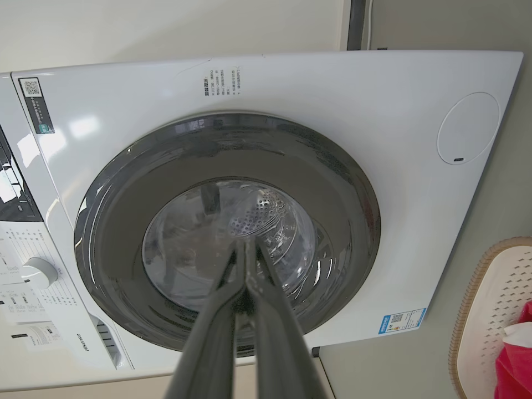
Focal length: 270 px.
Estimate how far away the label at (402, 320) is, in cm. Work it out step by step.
True size ≈ 9.4 cm
Edge pixels: (381, 325), (422, 317)
Size in the image = √((422 - 381)² + (325 - 317)²) = 42 px
Depth = focal length × true size / size in the image = 270 × 9.4 / 42 = 60.4 cm
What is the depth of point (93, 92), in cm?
31.8
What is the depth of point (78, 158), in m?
0.35
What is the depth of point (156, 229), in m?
0.41
